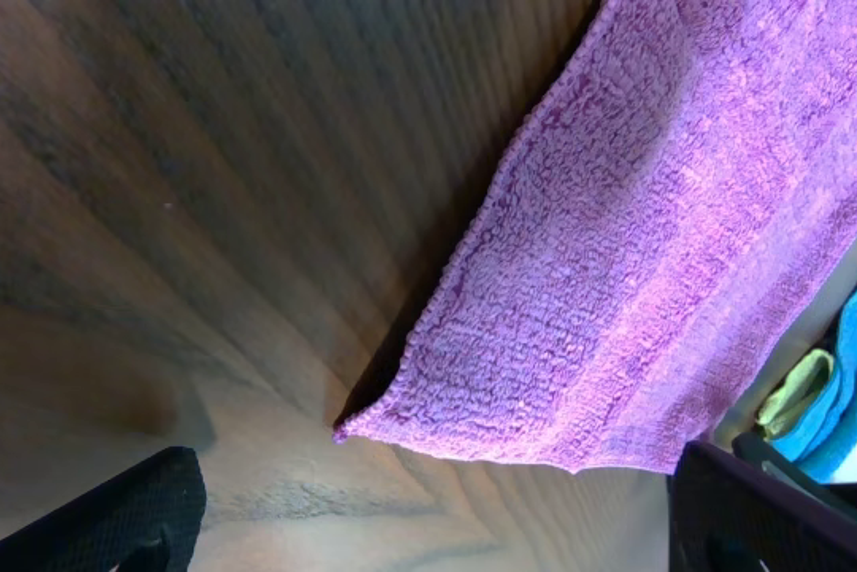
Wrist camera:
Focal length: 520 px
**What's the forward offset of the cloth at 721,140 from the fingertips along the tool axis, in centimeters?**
9.3 centimeters.

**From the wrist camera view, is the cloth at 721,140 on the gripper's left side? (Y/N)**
N.

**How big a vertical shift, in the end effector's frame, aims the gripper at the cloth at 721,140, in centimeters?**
4.3 centimeters up.

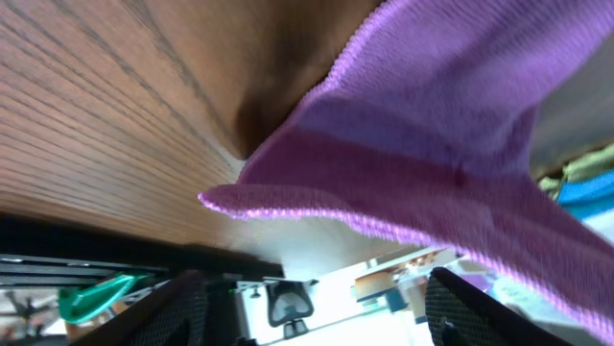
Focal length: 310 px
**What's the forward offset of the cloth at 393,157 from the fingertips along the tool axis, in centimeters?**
9.6 centimeters.

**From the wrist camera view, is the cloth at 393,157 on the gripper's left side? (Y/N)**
N.

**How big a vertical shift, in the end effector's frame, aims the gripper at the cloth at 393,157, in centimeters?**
0.1 centimeters up.

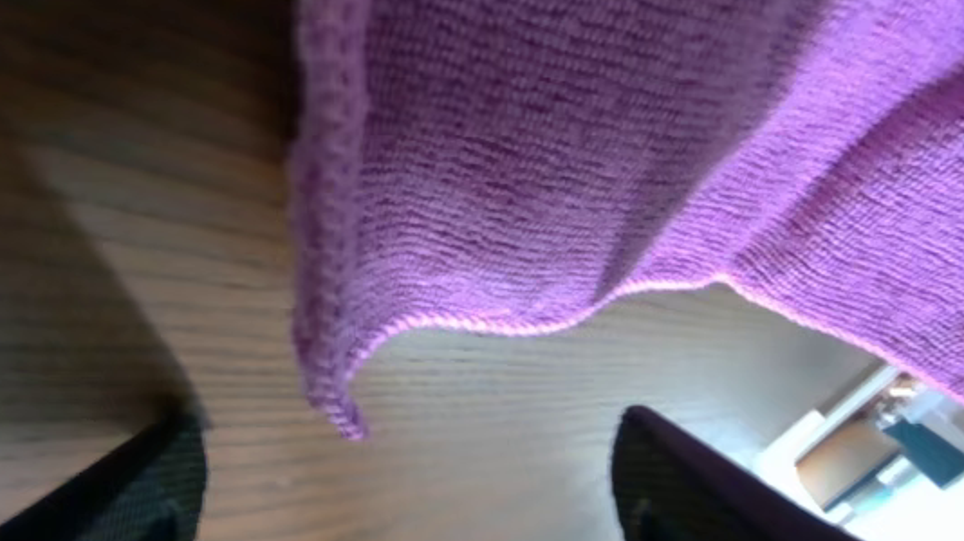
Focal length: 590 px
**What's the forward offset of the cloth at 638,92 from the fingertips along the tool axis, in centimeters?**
1.1 centimeters.

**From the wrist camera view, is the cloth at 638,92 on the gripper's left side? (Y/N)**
N.

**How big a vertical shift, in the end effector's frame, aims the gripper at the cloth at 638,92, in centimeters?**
5.3 centimeters up.

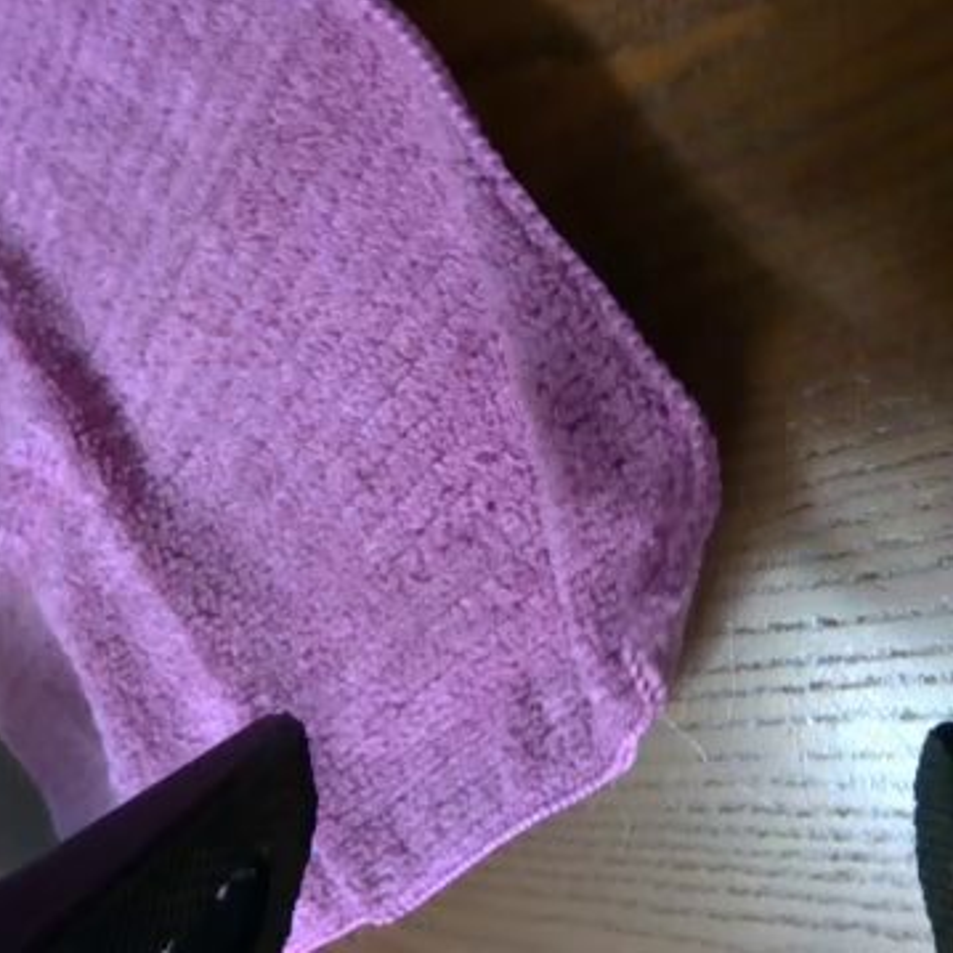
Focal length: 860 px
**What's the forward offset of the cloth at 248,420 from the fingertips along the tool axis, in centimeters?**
9.3 centimeters.

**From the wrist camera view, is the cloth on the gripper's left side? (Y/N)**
Y.

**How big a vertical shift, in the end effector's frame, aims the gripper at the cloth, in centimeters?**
0.7 centimeters up.

